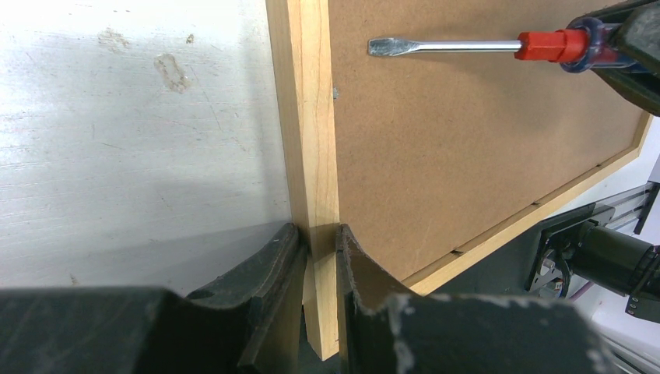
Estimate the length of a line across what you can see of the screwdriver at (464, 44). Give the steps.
Physical size ~ 9.7 cm
Edge pixels: (368, 44), (611, 44)
Size in the image = 611 - 368 = 243 px
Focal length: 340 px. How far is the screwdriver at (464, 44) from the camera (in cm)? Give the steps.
Depth = focal length * physical size / size in the image = 340 * 9.7 / 243 = 13.6 cm
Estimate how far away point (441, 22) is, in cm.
15.2
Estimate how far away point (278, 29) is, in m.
0.111
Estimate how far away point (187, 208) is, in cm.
12.0
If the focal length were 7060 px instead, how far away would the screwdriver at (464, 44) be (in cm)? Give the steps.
Depth = focal length * physical size / size in the image = 7060 * 9.7 / 243 = 281.8 cm
